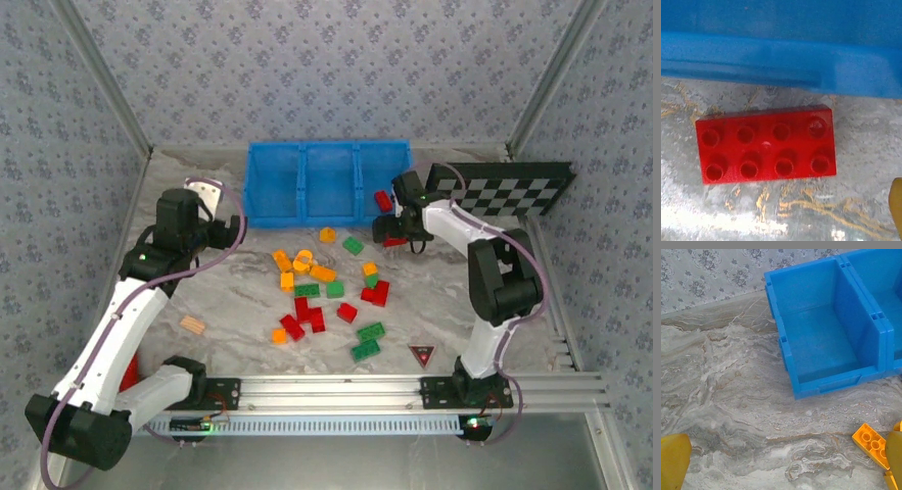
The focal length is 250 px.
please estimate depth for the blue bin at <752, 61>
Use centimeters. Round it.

about 8 cm

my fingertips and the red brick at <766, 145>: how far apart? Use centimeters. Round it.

about 3 cm

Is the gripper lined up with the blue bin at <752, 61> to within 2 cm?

no

